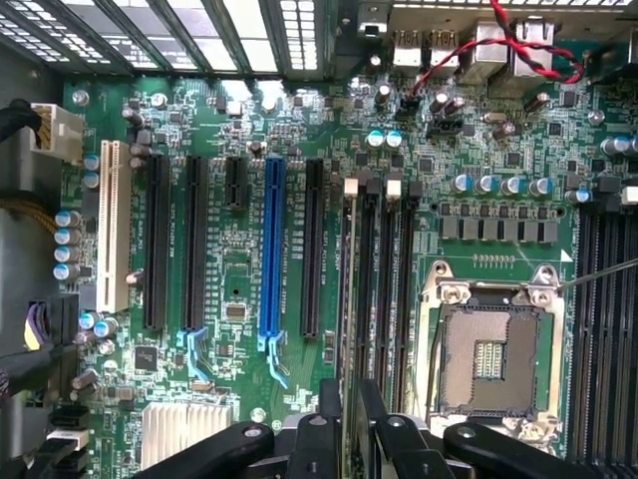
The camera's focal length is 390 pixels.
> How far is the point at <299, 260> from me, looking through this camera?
approximately 21 cm
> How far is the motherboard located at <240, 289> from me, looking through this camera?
approximately 21 cm
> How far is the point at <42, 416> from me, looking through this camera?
approximately 20 cm
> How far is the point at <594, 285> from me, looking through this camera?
approximately 20 cm
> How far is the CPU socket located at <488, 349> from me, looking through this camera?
approximately 21 cm
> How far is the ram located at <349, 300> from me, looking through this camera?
approximately 20 cm
